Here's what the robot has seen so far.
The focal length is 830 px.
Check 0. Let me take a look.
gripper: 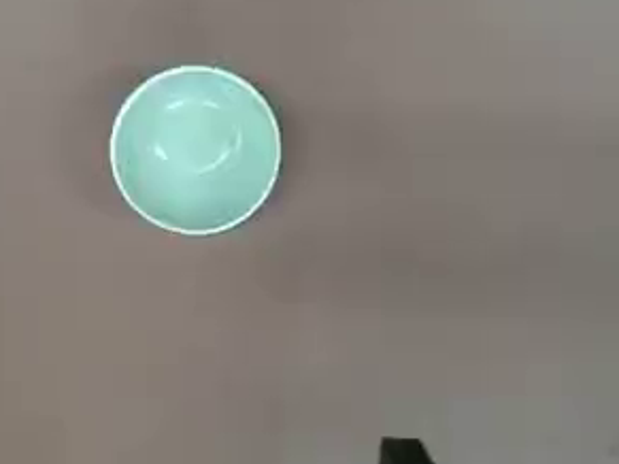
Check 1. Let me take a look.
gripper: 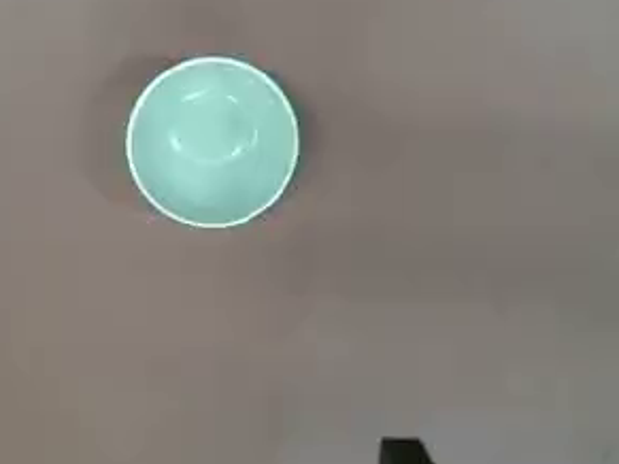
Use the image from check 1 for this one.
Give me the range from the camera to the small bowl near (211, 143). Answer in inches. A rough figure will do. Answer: About 24 inches.
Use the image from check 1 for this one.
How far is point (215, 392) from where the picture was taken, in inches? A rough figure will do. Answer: About 27 inches.
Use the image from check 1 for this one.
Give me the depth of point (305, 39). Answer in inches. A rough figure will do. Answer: About 24 inches.
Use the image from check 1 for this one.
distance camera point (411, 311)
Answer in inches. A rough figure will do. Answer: About 27 inches.
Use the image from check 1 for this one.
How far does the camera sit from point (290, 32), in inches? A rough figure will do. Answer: About 24 inches.
